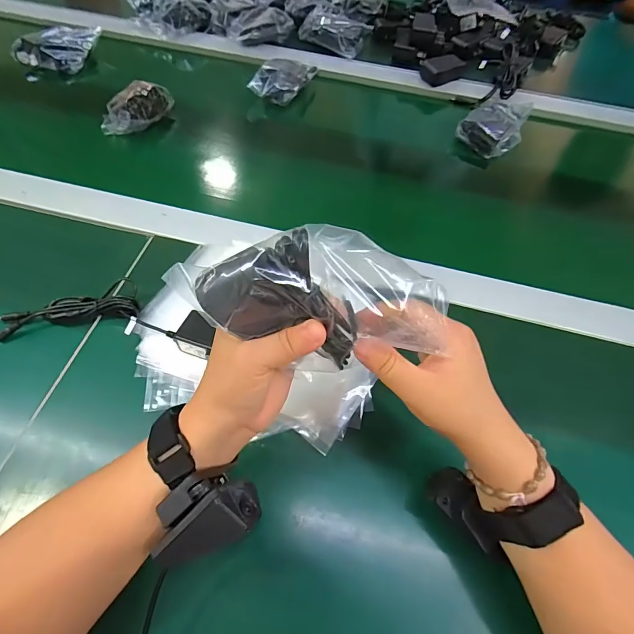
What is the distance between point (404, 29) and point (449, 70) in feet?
0.446

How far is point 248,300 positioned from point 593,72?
1.372 m

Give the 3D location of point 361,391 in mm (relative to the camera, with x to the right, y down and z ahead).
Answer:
(43, 71, 368)

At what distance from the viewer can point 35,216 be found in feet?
1.656

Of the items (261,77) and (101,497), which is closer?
(101,497)

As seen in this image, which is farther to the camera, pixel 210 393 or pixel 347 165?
pixel 347 165

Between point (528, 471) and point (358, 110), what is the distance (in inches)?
47.93

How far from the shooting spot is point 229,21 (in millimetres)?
750

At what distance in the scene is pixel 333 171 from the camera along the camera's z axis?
53.50 inches

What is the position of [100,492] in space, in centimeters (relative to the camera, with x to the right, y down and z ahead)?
(-14.5, 11.8, 25.6)

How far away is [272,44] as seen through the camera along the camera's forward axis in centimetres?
75.1

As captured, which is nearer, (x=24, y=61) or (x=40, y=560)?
(x=40, y=560)

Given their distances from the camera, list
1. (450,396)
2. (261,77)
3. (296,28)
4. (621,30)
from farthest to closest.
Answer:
(621,30)
(296,28)
(261,77)
(450,396)

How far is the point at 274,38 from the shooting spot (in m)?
0.739

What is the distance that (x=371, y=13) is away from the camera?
0.772 m

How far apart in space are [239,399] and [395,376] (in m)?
0.097

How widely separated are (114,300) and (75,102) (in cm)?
98.1

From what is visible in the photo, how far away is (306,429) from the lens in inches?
13.49

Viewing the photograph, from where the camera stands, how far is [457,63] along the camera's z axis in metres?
0.692

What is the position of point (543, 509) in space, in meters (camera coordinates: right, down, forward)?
(0.137, 0.116, 0.231)

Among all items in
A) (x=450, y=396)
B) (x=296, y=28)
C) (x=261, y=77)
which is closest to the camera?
(x=450, y=396)

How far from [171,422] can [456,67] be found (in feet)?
2.485

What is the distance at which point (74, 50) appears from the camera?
2.214ft
